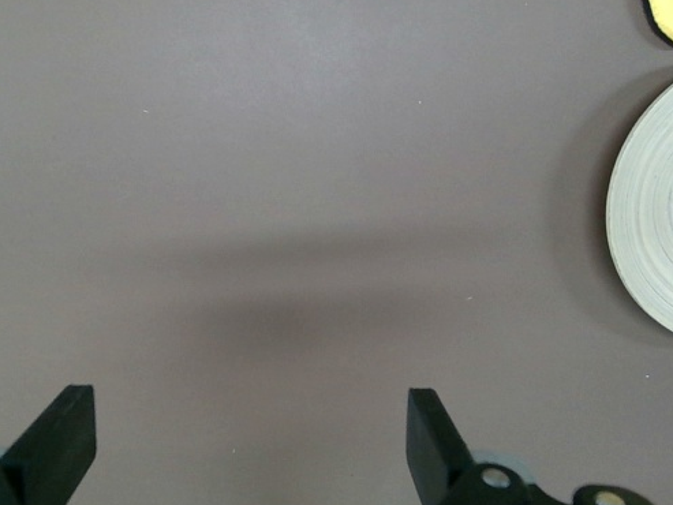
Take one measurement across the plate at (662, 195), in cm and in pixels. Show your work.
Physical size ~ 23.0 cm
Opposite edges: (662, 93), (662, 324)
Size in pixels = 324 - 93 = 231 px
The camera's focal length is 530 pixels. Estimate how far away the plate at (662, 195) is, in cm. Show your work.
Distance from the camera = focal length * physical size / size in pixels = 530 * 23.0 / 231 = 52.8 cm
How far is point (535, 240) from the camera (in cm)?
54.6
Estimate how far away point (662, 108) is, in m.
0.496
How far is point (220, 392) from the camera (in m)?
0.580
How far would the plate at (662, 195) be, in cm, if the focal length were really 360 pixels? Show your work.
Distance from the camera = focal length * physical size / size in pixels = 360 * 23.0 / 231 = 35.8 cm
